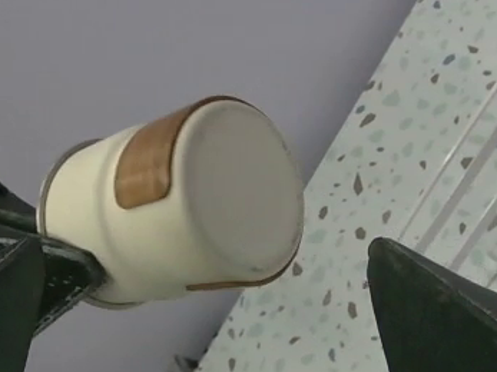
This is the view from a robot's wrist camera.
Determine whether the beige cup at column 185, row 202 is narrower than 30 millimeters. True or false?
false
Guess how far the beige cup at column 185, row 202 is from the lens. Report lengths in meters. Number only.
0.18
